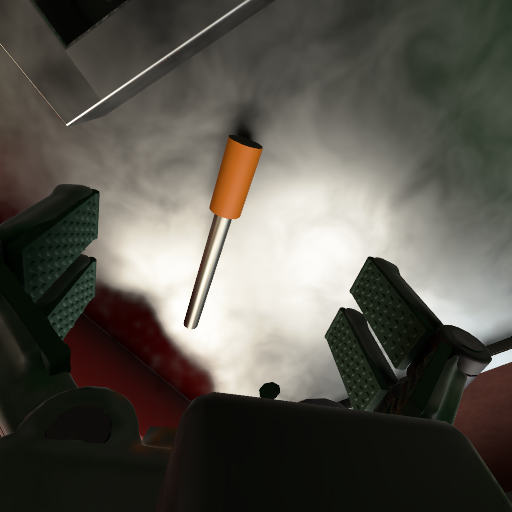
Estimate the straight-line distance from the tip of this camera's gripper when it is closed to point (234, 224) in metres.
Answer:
0.152

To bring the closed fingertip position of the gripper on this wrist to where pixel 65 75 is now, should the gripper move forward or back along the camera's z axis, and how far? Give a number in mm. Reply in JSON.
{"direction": "forward", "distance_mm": 30}

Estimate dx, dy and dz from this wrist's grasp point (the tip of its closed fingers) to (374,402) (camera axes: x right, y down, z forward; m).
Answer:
(0.056, 0.047, -0.022)

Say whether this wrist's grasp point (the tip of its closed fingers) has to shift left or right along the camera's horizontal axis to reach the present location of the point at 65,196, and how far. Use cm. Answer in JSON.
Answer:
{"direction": "left", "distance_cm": 5.1}

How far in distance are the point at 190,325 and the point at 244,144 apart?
0.638 ft

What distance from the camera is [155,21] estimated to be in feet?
0.513

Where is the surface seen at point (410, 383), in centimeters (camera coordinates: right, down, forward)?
(4.0, 3.3, 7.8)

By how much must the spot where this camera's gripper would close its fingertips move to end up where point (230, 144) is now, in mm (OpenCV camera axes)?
(-8, -91, 88)

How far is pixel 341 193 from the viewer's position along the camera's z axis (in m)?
0.274

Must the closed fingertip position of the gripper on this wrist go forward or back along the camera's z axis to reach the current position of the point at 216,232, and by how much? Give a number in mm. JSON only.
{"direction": "forward", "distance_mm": 127}

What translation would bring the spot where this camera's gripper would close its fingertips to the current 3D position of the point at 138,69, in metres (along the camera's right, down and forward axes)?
(-0.053, -0.111, 0.031)

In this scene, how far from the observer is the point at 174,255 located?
29.5 centimetres

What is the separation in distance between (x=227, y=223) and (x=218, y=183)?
36mm

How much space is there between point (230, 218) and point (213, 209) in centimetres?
1.6

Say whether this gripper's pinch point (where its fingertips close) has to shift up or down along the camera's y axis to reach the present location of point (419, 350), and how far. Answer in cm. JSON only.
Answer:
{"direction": "down", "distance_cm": 2.3}

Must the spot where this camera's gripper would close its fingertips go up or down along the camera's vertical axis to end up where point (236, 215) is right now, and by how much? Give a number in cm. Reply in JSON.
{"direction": "up", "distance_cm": 4.2}

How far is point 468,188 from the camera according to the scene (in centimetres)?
28.0

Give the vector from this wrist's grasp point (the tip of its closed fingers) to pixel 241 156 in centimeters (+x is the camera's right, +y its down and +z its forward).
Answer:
(0.0, -8.2, 8.7)

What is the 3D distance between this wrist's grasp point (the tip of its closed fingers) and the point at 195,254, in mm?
168

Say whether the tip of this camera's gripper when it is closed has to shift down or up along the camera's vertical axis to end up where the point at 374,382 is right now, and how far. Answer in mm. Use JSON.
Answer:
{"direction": "down", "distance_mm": 39}
